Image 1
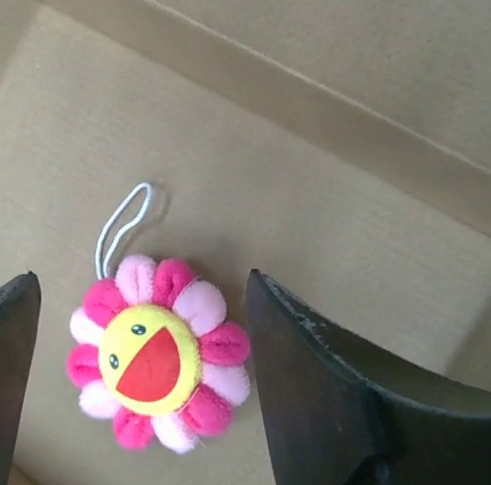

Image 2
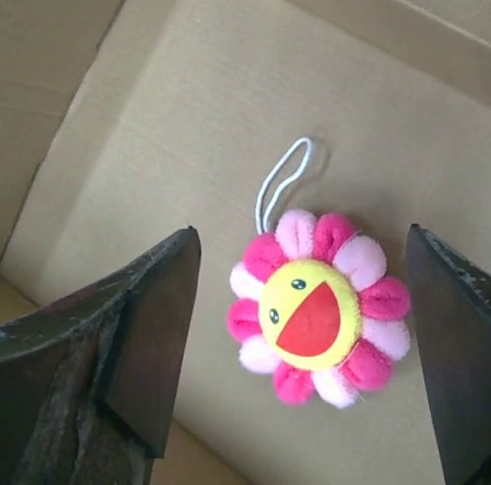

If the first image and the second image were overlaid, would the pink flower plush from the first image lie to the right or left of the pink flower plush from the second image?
left

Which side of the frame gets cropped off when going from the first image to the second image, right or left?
right

